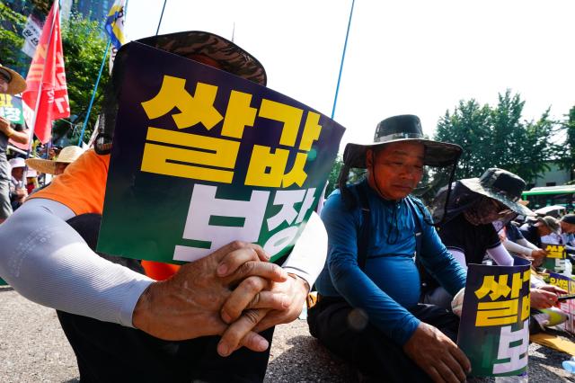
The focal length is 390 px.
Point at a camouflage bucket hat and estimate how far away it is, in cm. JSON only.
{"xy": [182, 48], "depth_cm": 75.5}
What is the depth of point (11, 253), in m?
0.533
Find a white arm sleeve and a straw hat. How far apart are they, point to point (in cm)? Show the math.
White arm sleeve: at (309, 251), depth ≈ 75.5 cm
Straw hat: at (60, 159), depth ≈ 211.9 cm
Offset across the image ≈ 130.9 cm
Depth offset = 211.9 - 75.5 = 136.4 cm
Total distance = √(offset across the image² + depth offset²) = √(130.9² + 136.4²) = 189.0 cm
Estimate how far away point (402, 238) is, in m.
1.237
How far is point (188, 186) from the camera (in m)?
0.514
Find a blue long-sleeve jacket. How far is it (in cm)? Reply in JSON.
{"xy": [384, 262], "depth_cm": 117.9}
